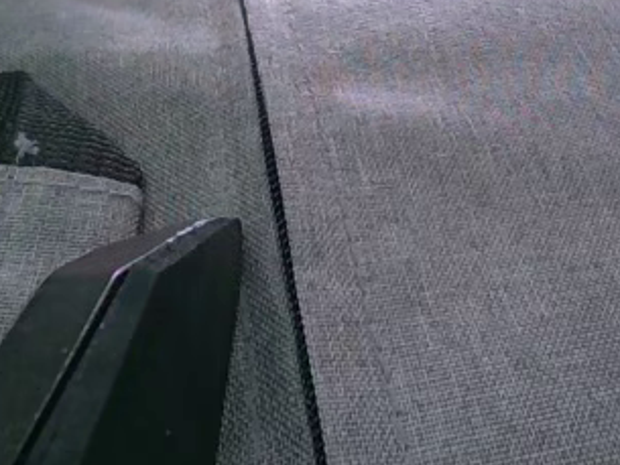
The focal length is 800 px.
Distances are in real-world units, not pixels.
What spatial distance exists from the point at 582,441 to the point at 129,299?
0.05 m

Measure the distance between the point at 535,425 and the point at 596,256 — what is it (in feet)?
0.09

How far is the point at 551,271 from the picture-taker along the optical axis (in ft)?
0.34

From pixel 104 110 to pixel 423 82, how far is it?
0.05 metres

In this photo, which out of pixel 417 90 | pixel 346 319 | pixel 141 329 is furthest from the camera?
pixel 417 90

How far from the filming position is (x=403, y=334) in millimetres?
99

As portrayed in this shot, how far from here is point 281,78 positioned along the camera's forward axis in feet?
0.46

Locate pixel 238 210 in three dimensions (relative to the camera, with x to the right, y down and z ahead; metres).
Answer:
(-0.010, -0.003, 0.116)

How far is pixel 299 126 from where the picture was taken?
0.13 meters

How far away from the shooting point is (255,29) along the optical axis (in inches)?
6.02

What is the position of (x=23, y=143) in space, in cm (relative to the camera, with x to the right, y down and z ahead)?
(-4.1, -1.3, 12.3)

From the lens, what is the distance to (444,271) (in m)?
0.11

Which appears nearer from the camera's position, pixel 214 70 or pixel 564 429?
pixel 564 429

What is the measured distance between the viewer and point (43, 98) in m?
0.13

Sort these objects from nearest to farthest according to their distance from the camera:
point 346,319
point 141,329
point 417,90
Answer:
1. point 141,329
2. point 346,319
3. point 417,90

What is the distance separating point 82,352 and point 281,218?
0.05 m

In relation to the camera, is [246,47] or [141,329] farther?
[246,47]

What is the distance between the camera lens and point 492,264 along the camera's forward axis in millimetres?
105

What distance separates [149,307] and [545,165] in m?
0.07

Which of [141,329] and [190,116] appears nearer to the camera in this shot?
[141,329]

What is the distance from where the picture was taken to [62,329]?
7.0 cm

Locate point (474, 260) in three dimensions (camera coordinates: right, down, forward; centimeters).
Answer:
(2.2, 0.4, 10.6)
